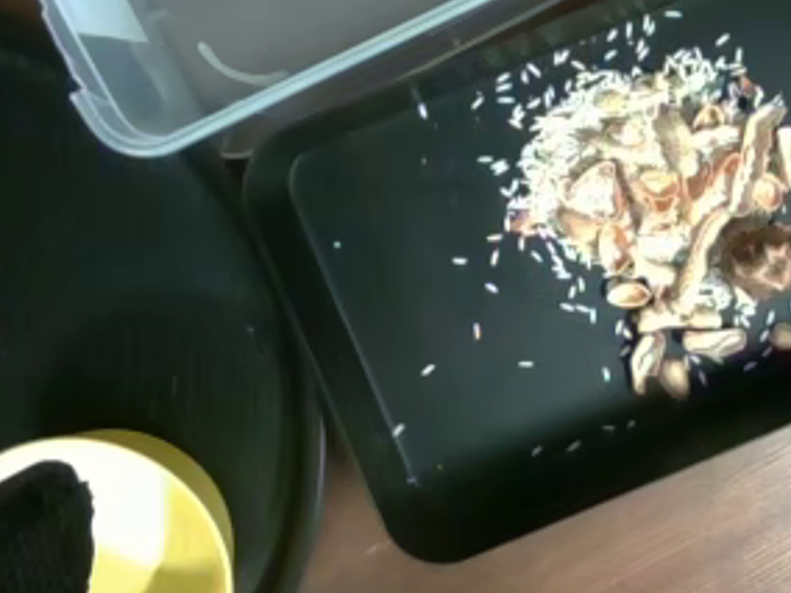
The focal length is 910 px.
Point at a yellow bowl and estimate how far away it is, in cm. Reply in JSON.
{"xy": [165, 538], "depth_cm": 38.8}
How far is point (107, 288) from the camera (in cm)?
38.5
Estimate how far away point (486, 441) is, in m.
0.399
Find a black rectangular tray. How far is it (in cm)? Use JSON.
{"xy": [499, 427], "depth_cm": 39.9}
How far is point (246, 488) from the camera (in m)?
0.393
